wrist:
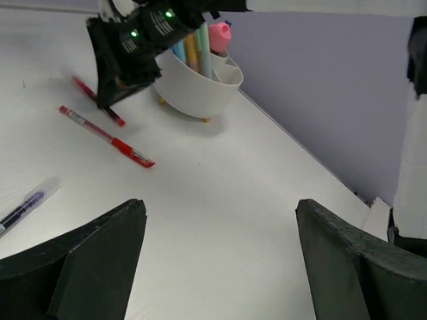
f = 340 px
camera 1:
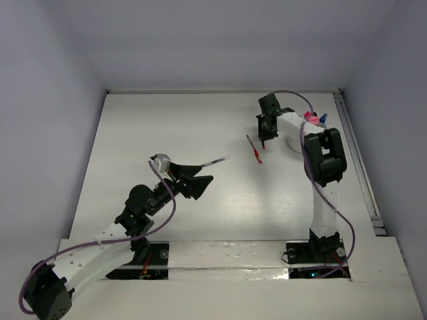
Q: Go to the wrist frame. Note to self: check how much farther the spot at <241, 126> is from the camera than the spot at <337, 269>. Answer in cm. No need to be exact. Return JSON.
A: {"answer_cm": 61}
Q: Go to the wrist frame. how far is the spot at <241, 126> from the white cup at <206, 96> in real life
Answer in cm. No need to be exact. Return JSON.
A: {"answer_cm": 14}
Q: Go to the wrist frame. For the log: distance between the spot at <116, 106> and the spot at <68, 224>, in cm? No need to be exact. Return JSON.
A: {"answer_cm": 24}
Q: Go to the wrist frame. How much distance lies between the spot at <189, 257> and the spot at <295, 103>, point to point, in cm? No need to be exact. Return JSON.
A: {"answer_cm": 53}
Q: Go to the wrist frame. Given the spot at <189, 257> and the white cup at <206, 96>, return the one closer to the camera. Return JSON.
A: {"answer": "spot at <189, 257>"}
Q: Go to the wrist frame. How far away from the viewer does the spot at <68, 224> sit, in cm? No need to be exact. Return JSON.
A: {"answer_cm": 36}
